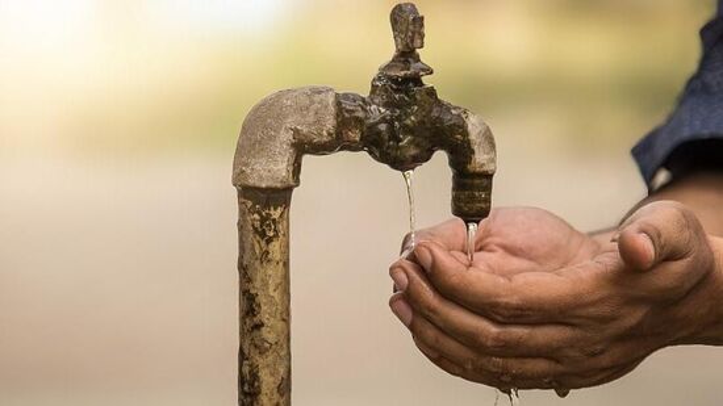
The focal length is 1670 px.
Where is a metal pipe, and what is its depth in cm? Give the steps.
Pixel: (264, 296)
Edge pixels: (264, 191), (264, 404)
Size in the image = 404 - 191 = 213 px
Actual size: about 10.5 cm
Depth = focal length * actual size / size in the image = 1670 * 10.5 / 213 = 82.3 cm
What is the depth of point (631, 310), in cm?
90.8
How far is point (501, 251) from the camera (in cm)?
98.6
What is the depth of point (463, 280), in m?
0.897
